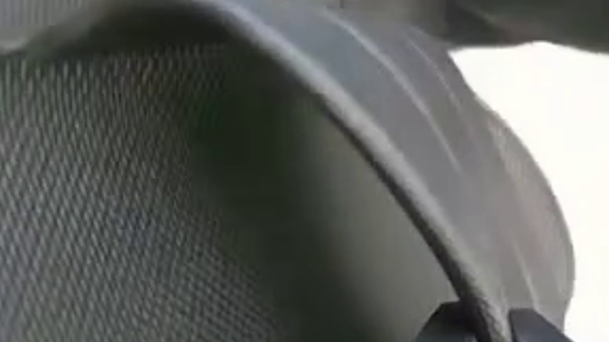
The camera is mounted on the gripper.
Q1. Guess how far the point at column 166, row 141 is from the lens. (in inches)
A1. 6.2 inches

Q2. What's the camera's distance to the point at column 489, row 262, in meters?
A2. 0.098 meters

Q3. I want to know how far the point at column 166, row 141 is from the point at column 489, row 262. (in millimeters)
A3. 84 millimeters

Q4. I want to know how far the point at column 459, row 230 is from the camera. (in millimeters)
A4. 93 millimeters

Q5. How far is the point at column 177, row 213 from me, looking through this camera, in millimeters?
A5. 158 millimeters

